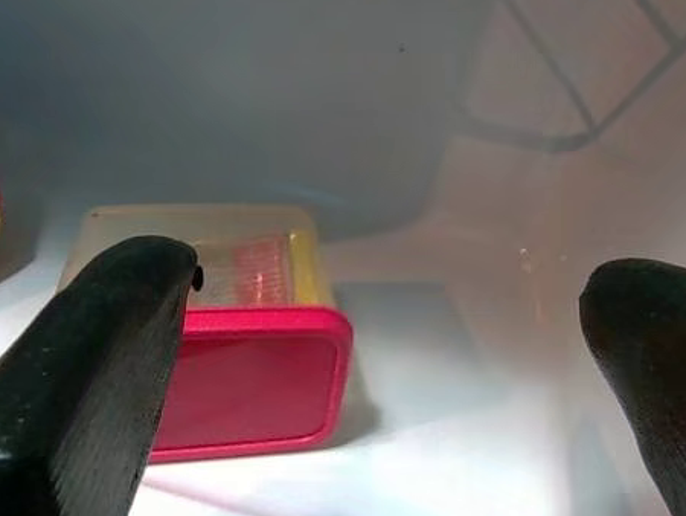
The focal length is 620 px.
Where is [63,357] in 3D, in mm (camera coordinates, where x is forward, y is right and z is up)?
(64, -29, -10)

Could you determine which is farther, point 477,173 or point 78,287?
point 477,173

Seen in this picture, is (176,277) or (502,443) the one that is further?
(502,443)

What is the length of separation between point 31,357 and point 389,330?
173mm

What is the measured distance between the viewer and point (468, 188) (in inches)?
10.32

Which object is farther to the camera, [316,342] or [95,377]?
[316,342]

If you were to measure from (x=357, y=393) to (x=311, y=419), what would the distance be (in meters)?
0.024

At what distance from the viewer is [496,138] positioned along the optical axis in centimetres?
25.1

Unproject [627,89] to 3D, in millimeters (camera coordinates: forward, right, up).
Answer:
(198, 93, 55)

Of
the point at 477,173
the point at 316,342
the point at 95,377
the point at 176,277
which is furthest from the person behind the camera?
the point at 477,173

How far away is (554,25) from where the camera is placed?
8.63 inches

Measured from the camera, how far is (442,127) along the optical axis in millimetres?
256

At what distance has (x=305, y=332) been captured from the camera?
162 millimetres

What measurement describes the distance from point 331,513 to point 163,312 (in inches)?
4.32

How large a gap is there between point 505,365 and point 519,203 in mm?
70

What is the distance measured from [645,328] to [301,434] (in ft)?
0.422

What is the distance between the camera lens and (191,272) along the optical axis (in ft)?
0.318

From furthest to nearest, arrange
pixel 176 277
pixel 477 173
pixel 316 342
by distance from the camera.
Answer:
1. pixel 477 173
2. pixel 316 342
3. pixel 176 277

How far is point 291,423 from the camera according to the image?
0.609 ft

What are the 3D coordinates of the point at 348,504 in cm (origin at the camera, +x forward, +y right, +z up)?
(17.5, 0.1, -6.8)

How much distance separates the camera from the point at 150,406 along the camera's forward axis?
0.084m

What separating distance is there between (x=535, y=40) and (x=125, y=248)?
0.620ft

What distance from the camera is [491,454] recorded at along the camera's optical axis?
19.3 centimetres
